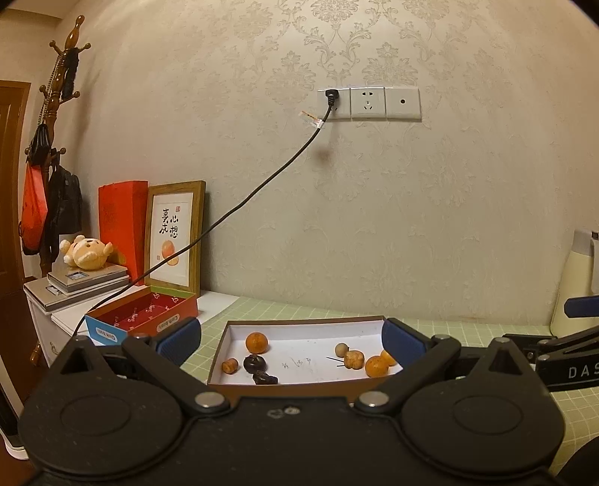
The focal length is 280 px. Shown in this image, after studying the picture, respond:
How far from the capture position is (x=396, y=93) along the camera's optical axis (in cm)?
57.0

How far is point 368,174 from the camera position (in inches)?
25.38

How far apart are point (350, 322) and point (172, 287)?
568 millimetres

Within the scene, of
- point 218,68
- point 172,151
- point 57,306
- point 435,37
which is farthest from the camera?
point 172,151

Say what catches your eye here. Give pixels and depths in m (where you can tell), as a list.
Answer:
- orange (257, 343): 0.499 m
- power cord (254, 194)
- red open box (146, 311): 0.667 m
- cream bottle (572, 285)
- knobbly tan fruit (354, 359): 0.452 m
- shallow brown box (300, 386): 0.351 m

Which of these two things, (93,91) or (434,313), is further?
(93,91)

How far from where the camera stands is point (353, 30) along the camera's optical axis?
0.567 meters

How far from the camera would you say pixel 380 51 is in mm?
559

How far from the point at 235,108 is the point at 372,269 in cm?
59.8

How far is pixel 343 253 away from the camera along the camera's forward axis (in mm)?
704

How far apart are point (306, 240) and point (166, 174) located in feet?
1.797

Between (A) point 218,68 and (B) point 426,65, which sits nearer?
(B) point 426,65

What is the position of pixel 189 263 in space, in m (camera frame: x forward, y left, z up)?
(0.795, 0.315, -0.031)

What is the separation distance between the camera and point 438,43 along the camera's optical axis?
49.8 centimetres

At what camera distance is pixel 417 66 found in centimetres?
53.7

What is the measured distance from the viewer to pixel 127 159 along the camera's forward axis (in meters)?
0.939

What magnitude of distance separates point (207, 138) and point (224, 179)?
0.150 meters

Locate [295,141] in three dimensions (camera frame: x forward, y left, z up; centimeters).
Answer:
(69.2, -0.1, 29.4)
